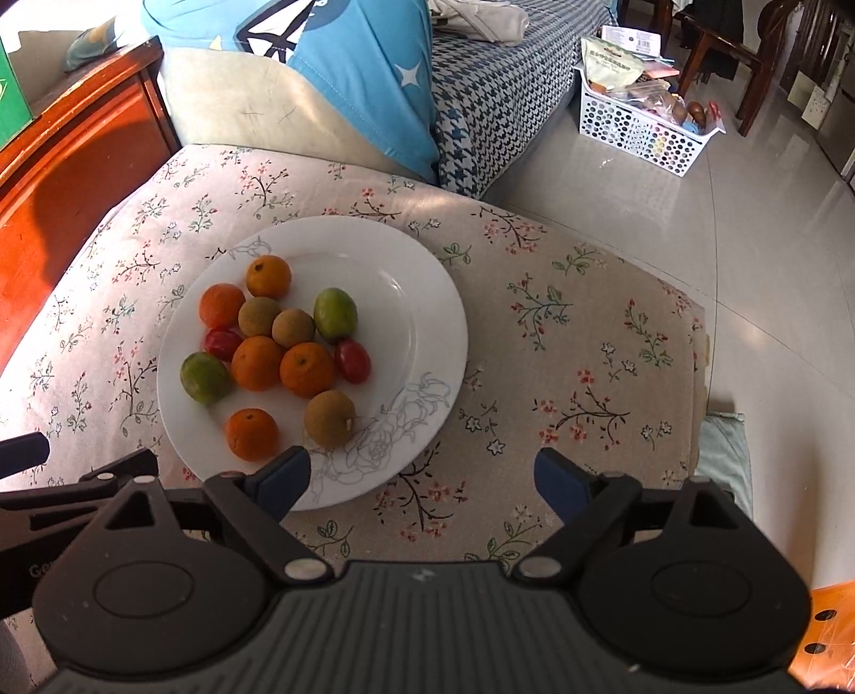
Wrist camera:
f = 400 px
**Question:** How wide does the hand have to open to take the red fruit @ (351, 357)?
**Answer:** 1.8 centimeters

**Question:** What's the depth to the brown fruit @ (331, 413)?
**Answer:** 19.5 centimeters

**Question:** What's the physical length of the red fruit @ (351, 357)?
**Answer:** 2.6 centimeters

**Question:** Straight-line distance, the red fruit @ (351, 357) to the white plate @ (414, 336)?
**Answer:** 4.2 centimeters

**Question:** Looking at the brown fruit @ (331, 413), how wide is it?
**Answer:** 2.8 centimeters

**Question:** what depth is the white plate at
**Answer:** 23.6 centimeters

